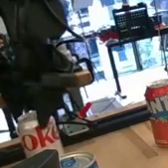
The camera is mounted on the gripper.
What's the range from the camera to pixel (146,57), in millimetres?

Estimated at 4201 mm.

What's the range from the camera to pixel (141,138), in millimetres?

Estimated at 684 mm.

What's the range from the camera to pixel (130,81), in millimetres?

Estimated at 3901 mm.

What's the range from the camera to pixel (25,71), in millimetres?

Estimated at 553 mm.

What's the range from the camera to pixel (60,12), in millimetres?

Estimated at 504 mm.

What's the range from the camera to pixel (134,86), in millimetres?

Estimated at 3659 mm.

